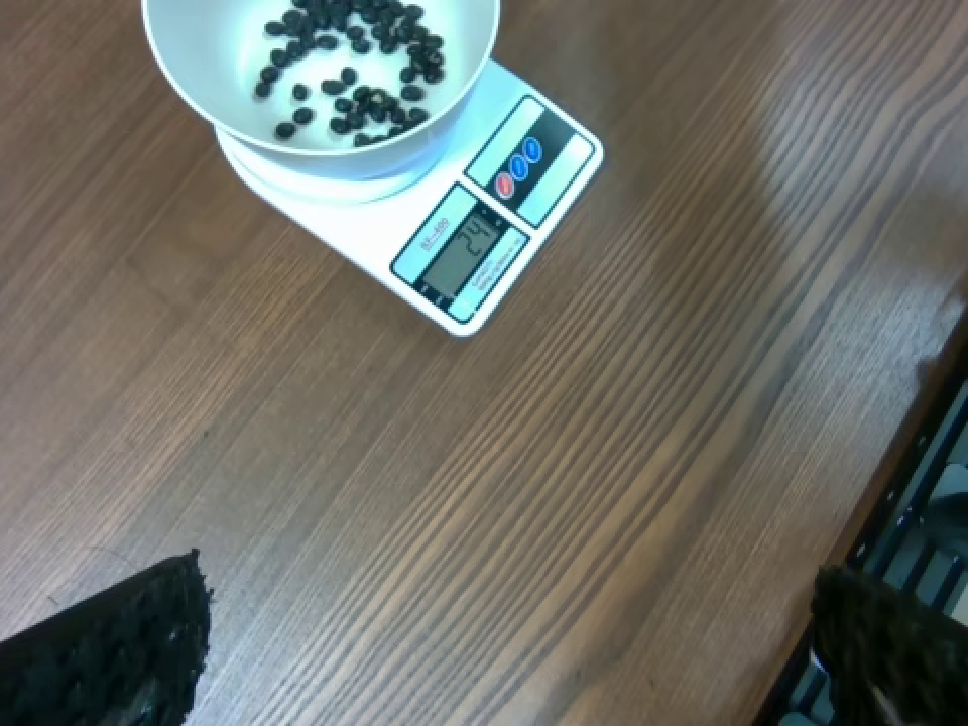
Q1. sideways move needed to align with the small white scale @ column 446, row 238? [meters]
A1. Left by 0.046 m.

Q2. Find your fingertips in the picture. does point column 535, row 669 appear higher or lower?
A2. Lower.

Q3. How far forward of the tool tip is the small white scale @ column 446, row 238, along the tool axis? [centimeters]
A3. 30.1 cm.

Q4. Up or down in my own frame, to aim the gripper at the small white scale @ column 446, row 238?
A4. Down.

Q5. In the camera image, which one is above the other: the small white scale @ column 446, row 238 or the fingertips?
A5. The small white scale @ column 446, row 238.

